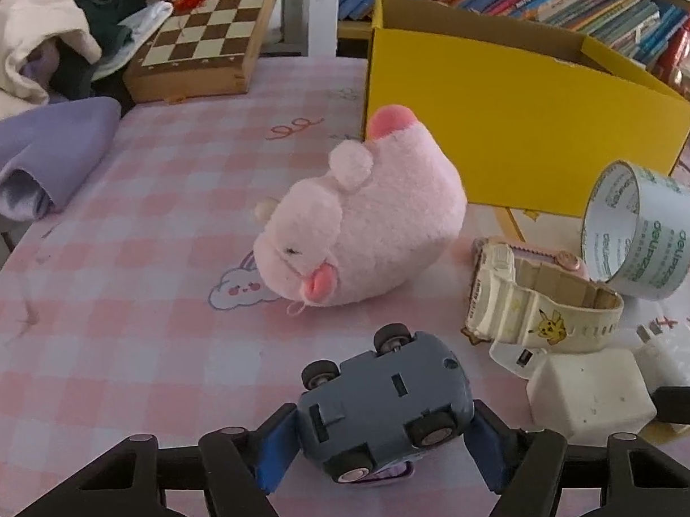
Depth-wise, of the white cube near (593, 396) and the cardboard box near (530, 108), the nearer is the white cube.
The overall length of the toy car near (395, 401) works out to 0.057 metres.
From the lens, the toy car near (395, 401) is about 0.128 metres away.
